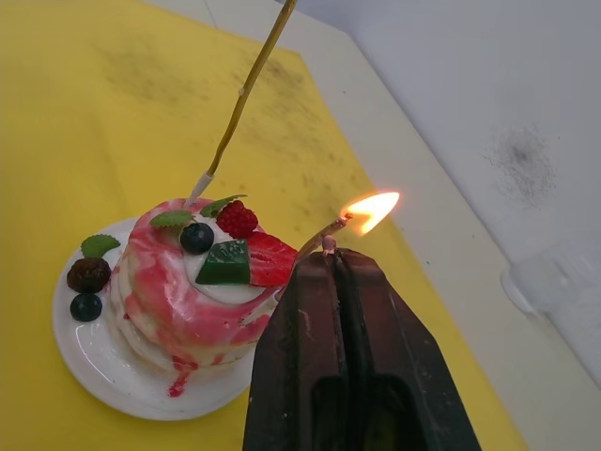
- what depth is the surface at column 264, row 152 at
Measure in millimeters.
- 350 mm.
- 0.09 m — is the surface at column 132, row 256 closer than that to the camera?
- Nope.
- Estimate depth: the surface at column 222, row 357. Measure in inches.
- 6.6 in.
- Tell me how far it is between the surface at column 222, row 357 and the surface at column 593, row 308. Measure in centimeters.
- 54.0 cm.
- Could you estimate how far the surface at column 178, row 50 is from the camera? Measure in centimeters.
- 36.9 cm.
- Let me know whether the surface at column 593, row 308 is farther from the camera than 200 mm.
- Yep.
